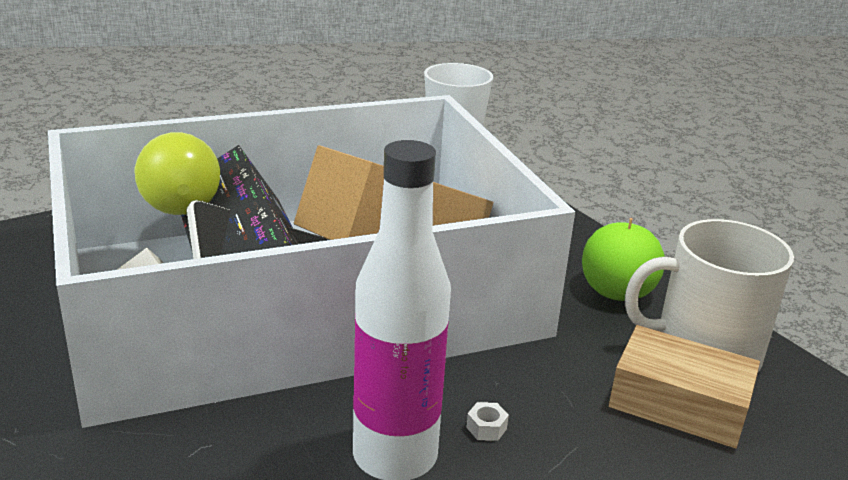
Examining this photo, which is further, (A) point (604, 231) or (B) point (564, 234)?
(A) point (604, 231)

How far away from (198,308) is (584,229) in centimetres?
45.0

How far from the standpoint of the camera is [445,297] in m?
0.555

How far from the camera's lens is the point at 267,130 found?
0.852 meters

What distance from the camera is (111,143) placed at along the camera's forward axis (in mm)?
804

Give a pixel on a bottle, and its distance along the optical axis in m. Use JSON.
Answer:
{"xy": [401, 325], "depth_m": 0.546}

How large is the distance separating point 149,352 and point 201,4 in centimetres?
339.7

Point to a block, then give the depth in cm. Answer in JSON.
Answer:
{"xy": [684, 385], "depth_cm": 65.5}

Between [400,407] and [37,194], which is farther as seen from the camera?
[37,194]

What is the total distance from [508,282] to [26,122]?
276.2 cm

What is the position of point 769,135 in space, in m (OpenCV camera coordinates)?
(1.265, -0.383, 3.298)

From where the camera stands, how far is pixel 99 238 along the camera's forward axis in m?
0.844

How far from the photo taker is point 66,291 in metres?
0.583

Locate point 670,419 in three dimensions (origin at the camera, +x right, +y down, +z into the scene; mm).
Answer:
(183, 133, 669)

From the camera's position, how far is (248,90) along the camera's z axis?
3416 millimetres

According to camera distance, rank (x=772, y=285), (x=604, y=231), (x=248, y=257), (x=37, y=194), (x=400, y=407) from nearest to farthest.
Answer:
(x=400, y=407) → (x=248, y=257) → (x=772, y=285) → (x=604, y=231) → (x=37, y=194)

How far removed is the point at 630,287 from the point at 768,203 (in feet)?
7.484

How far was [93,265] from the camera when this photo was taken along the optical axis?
32.22 inches

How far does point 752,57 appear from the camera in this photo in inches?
161.68
